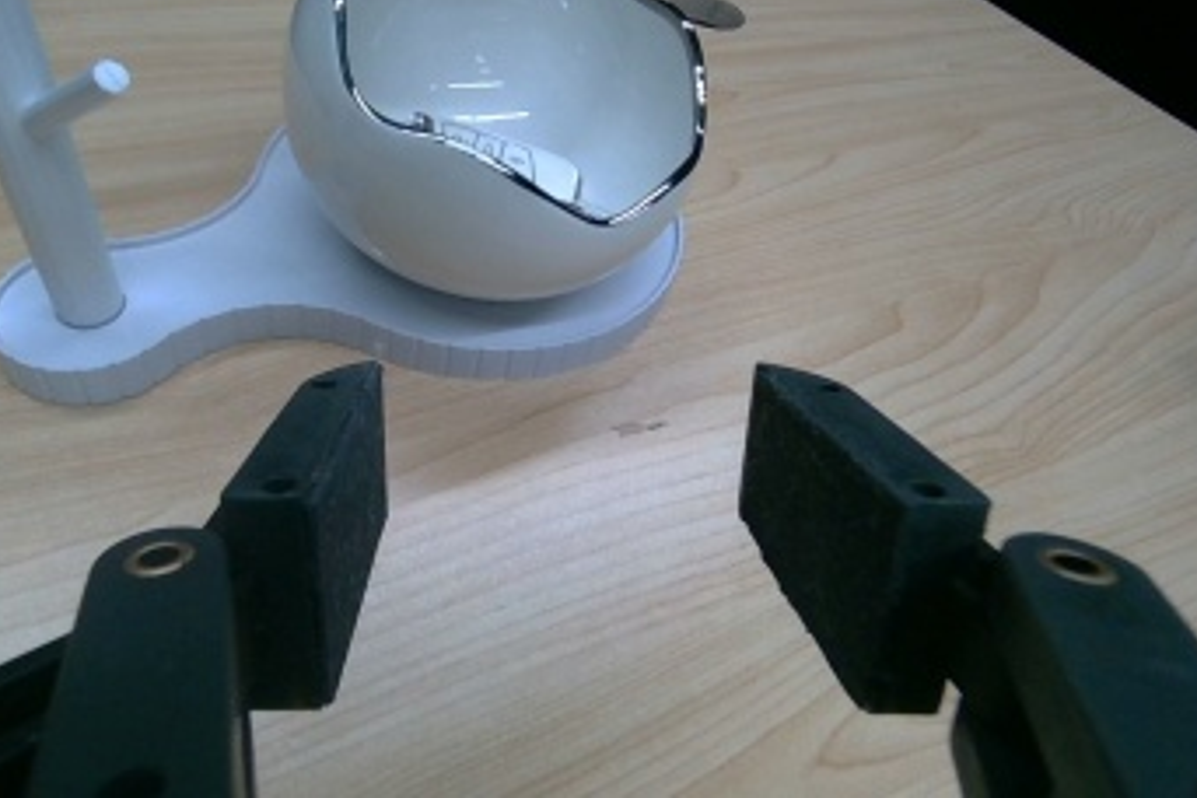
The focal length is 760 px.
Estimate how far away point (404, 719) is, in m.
0.188
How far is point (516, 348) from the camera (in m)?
0.252
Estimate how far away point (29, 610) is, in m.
0.190
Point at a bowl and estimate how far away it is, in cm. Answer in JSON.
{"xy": [495, 78], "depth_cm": 28.3}
